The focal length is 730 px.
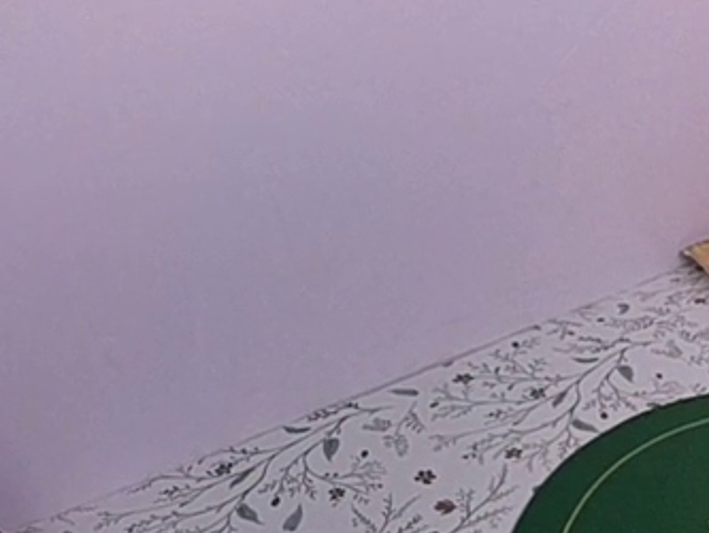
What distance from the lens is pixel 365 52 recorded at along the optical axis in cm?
58.1

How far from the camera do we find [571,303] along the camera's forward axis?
76.5 centimetres

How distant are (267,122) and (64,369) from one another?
25.0cm

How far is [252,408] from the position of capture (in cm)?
62.5

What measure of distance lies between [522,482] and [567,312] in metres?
0.286

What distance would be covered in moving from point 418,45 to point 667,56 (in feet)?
1.046

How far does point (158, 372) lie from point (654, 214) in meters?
0.567

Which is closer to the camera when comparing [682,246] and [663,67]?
[663,67]

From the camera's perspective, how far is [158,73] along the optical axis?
1.687 feet

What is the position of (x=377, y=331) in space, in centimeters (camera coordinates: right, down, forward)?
(2.1, 5.9, 66.3)

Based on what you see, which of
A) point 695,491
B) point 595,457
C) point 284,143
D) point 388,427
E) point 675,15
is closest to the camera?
point 695,491

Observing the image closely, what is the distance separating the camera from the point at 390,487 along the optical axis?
542 mm

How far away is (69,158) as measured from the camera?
1.646ft

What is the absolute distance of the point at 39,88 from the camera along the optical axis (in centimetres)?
47.8

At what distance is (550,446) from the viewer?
21.87 inches

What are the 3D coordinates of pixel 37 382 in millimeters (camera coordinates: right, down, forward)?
(-252, 86, 532)

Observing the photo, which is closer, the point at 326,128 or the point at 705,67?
the point at 326,128

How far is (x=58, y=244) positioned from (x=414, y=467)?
326mm

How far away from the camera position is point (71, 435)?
55.5 cm

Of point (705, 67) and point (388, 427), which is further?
point (705, 67)

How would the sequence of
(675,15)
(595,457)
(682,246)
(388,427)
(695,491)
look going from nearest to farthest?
(695,491) < (595,457) < (388,427) < (675,15) < (682,246)

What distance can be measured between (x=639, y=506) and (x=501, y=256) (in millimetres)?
299

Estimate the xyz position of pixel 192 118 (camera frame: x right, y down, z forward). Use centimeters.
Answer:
(-12.3, -11.3, 53.5)
